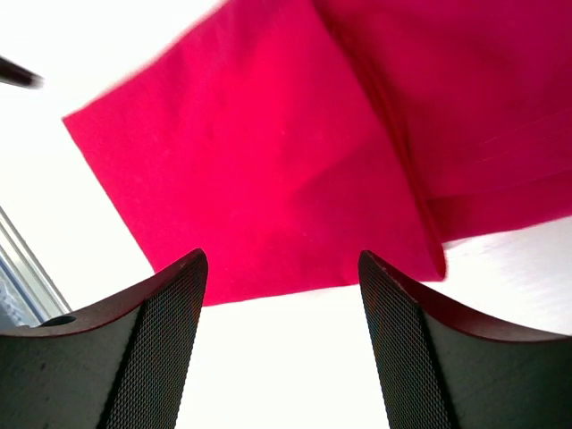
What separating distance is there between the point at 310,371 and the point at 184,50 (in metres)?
0.23

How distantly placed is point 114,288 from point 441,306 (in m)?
0.33

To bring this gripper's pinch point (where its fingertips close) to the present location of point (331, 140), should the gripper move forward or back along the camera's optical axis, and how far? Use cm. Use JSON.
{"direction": "forward", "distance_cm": 2.6}

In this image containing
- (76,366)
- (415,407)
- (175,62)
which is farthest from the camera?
(175,62)

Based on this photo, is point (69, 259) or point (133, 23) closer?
point (133, 23)

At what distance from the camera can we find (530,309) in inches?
7.18

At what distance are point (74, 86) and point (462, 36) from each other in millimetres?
273

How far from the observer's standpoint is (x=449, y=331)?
69 mm

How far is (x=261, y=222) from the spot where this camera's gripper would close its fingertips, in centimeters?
6.2

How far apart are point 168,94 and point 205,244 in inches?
3.73

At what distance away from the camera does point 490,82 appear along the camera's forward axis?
0.14 m

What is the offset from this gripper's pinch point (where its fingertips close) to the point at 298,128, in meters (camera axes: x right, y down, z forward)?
(0.008, -0.062, 0.029)

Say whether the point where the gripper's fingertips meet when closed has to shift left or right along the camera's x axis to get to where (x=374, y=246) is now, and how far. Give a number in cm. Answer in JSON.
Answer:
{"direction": "right", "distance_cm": 4.9}

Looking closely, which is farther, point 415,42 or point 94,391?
point 415,42

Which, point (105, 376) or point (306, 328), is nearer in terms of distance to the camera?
point (105, 376)

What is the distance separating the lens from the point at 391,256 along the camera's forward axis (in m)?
0.18

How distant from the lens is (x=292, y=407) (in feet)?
0.93

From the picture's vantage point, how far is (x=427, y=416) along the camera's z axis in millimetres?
78

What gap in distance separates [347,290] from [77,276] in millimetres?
288

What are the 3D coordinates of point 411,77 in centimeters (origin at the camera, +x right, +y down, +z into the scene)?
(5.6, -6.1, 15.6)

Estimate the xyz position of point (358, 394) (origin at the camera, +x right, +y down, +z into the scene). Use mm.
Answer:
(51, 130, 250)

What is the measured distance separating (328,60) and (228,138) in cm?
7.1

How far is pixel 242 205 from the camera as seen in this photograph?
0.689 feet

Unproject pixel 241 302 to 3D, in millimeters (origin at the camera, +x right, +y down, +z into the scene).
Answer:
(-35, 68, 270)

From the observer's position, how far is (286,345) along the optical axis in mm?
264

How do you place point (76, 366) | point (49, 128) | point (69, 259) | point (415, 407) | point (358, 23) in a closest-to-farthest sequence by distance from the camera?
point (76, 366)
point (415, 407)
point (358, 23)
point (49, 128)
point (69, 259)

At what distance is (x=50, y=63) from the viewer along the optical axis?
0.904 ft
